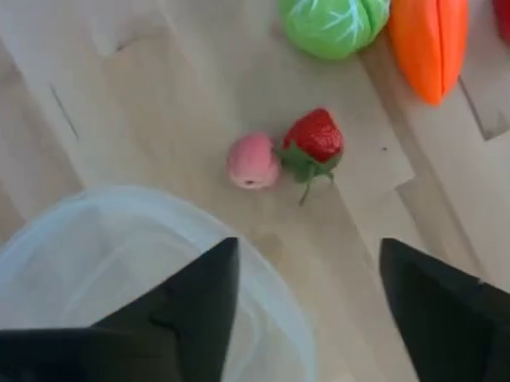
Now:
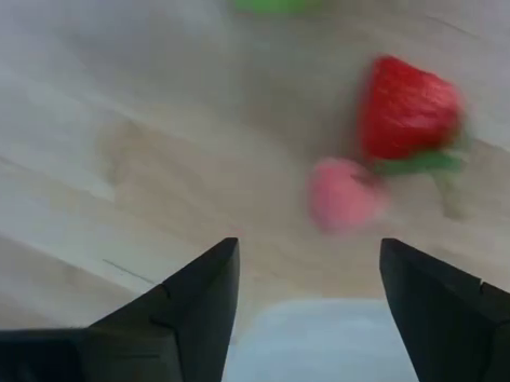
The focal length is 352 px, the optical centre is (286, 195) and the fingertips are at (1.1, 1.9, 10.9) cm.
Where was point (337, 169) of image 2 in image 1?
[266, 137]
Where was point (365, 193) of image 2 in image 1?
[270, 161]
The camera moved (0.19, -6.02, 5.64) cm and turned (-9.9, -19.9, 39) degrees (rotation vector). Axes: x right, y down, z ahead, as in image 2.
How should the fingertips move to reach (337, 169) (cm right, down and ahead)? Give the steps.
In image 1: (266, 137)
Lens distortion: small
With the camera's turn undone = (266, 137) rotated by (9.9, 19.9, -39) degrees = (327, 60)
Shift in y = 60 − 169 = -109 px
Pixels from centre = 60 − 195 = -135 px
Depth = (focal length × move down − pixels from centre × move ahead) ÷ shift = (352 × (-6.02) − (-135) × 5.64) ÷ (-109) = (-2119.04 − (-761.4)) ÷ (-109) = -1357.64 ÷ (-109) = 12.5 cm
Right of the camera = (x − centre x) × depth ÷ focal length = (337 − 286) × 12.5 ÷ 352 = 1.8 cm
Down from the camera = (y − centre y) × depth ÷ focal length = (169 − 195) × 12.5 ÷ 352 = -0.9 cm
Offset = (right, down, depth) − fingertips = (1.8, -0.9, 12.5) − (1.1, 1.9, 10.9) = (0.7, -2.8, 1.6) cm
Between the fingers? no
